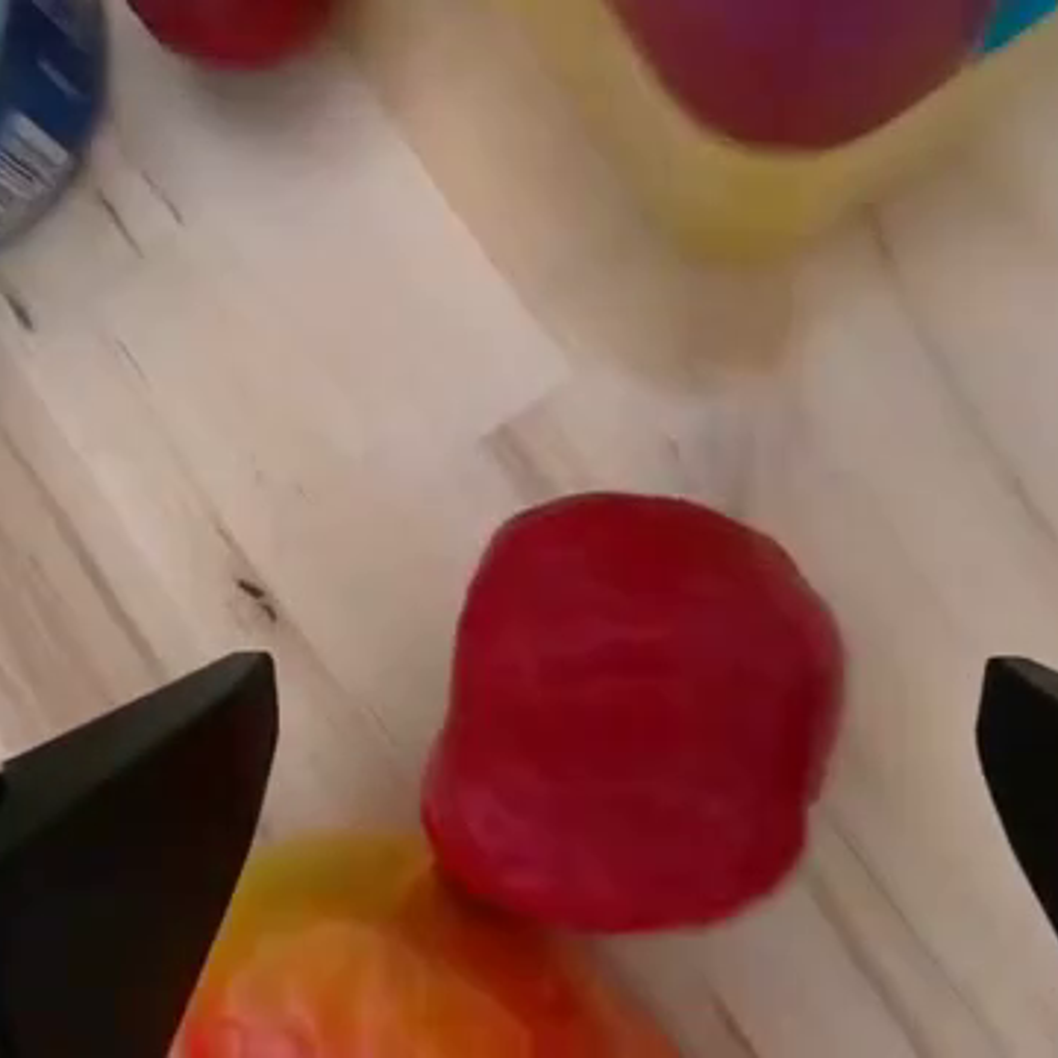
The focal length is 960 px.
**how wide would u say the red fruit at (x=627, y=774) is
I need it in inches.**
Approximately 2 in.

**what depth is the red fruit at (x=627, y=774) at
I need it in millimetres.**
Approximately 119 mm.

